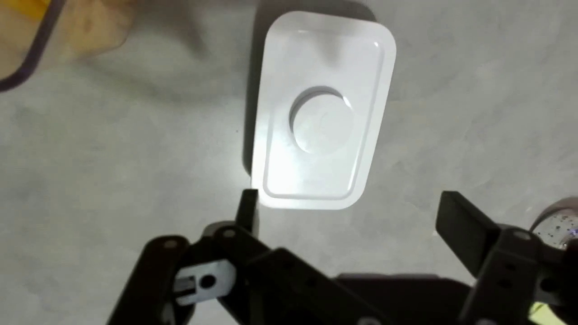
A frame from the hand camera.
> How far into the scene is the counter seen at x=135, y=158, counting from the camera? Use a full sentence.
The counter seen at x=135, y=158 has a depth from the camera of 28.9 cm.
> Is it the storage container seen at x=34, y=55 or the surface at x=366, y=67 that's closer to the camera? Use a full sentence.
In the comparison between the storage container seen at x=34, y=55 and the surface at x=366, y=67, the closer to the camera is the storage container seen at x=34, y=55.
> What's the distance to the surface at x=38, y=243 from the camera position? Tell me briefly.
The surface at x=38, y=243 is at a depth of 30.2 cm.
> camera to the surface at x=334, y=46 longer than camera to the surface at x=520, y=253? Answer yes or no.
yes
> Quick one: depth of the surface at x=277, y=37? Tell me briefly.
The surface at x=277, y=37 is at a depth of 24.6 cm.
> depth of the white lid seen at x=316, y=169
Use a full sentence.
The z-distance from the camera to the white lid seen at x=316, y=169 is 29.3 cm.
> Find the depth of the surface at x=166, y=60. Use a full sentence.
The surface at x=166, y=60 has a depth from the camera of 26.4 cm.
